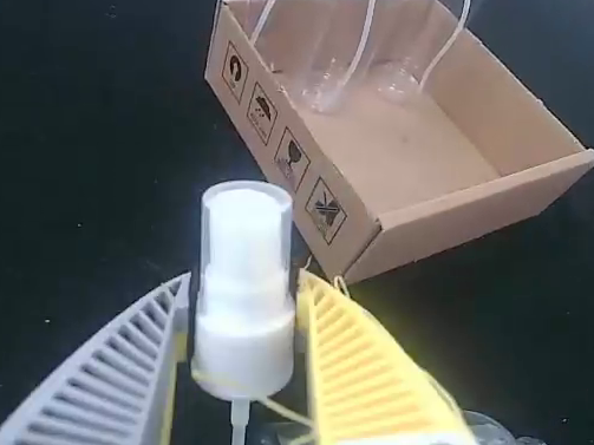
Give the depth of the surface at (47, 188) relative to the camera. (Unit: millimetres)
Measured from the camera, the surface at (47, 188) is 251 millimetres away.
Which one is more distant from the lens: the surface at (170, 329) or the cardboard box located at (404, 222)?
Given the surface at (170, 329) and the cardboard box located at (404, 222), the farther one from the lens is the cardboard box located at (404, 222).
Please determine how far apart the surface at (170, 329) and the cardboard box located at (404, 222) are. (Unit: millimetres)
Going straight from the surface at (170, 329) to the cardboard box located at (404, 222) covers 138 millimetres.
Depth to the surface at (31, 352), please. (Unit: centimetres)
The surface at (31, 352) sits 20.2 centimetres from the camera.
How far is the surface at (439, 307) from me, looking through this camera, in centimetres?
The camera sees the surface at (439, 307) at a depth of 27.4 centimetres.
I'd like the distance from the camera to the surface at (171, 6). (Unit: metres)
The surface at (171, 6) lies at roughly 0.370 metres from the camera.
